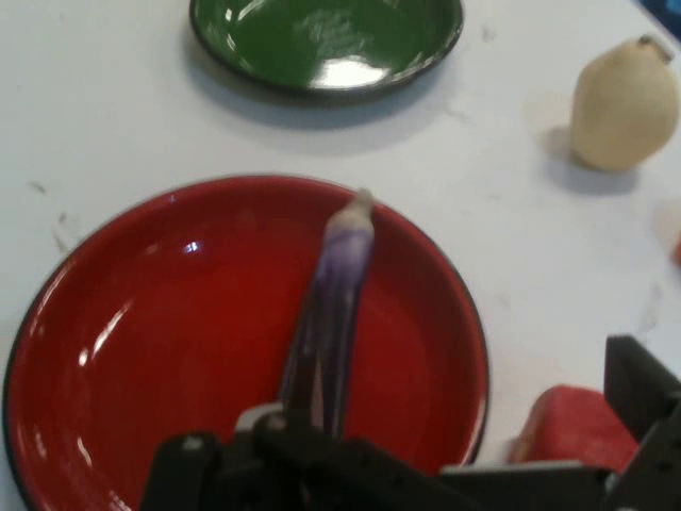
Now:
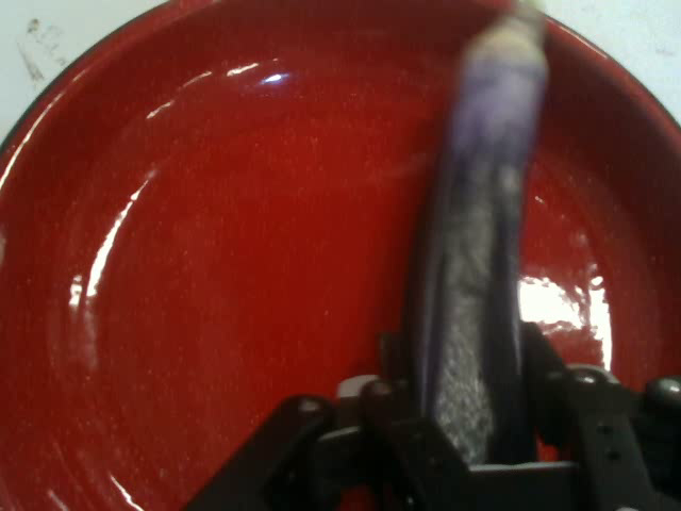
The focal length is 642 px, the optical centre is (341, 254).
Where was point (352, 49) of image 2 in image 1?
[258, 220]
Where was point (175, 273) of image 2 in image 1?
[141, 360]
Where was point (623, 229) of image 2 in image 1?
[423, 319]
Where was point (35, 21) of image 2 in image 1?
[63, 216]
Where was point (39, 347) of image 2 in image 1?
[56, 406]
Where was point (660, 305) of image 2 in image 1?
[440, 363]
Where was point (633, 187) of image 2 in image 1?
[426, 293]
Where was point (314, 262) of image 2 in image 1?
[229, 350]
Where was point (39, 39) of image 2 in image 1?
[66, 227]
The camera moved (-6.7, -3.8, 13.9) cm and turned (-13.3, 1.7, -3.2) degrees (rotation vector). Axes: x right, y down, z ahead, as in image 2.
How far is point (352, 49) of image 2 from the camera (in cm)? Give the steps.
Match in image 1: (258, 220)
Lens distortion: small
Corrected for the turn = (258, 220) rotated by (13.3, -1.7, 3.2) degrees = (241, 60)
Shift in x = 241 - 352 = -111 px
Pixels from centre = 241 - 341 = -100 px
Depth = (focal length * move right - pixels from centre * move ahead) / shift = (642 * (-6.7) - (-100) * 13.9) / (-111) = (-4301.4 - (-1390)) / (-111) = -2911.4 / (-111) = 26.2 cm
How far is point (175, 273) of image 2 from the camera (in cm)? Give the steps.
Match in image 1: (141, 360)
Lens distortion: small
Corrected for the turn = (141, 360) rotated by (13.3, -1.7, 3.2) degrees = (120, 198)
Shift in y = 198 - 273 = -75 px
Pixels from centre = 198 - 254 = -56 px
Depth = (focal length * move down - pixels from centre * move ahead) / shift = (642 * (-3.8) - (-56) * 13.9) / (-75) = (-2439.6 - (-778.4)) / (-75) = -1661.2 / (-75) = 22.1 cm
